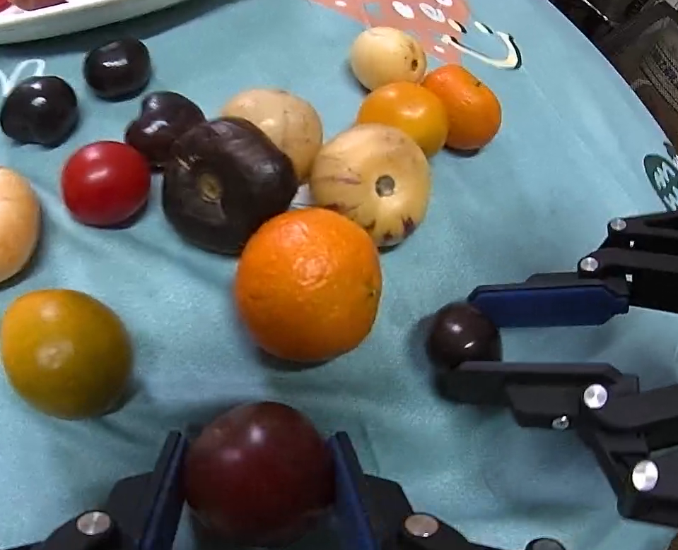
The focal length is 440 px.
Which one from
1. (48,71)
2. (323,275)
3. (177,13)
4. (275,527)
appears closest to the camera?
(275,527)

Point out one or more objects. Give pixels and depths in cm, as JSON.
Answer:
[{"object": "dark red plum", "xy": [257, 473], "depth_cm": 9.2}, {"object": "red tomato", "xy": [106, 182], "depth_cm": 12.9}, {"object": "green-orange citrus", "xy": [64, 352], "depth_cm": 9.5}]

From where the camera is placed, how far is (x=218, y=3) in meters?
0.212

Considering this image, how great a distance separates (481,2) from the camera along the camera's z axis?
0.310 m

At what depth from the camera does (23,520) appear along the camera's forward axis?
9.1 cm

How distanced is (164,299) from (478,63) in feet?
0.830

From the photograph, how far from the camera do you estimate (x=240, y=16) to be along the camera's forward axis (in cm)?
21.1

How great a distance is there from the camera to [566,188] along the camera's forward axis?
9.20 inches

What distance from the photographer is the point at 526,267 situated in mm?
195

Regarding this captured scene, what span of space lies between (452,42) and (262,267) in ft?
0.801

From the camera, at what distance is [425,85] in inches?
7.74

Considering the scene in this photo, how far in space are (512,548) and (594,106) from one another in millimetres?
328

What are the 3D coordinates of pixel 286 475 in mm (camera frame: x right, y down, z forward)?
(-11, 47, 94)

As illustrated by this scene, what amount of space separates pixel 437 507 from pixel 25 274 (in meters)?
0.169

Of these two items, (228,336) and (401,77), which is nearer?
(228,336)

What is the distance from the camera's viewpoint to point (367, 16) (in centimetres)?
24.5

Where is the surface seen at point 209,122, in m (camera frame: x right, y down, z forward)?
(-0.040, -0.051, 0.132)

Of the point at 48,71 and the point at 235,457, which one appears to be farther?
the point at 48,71
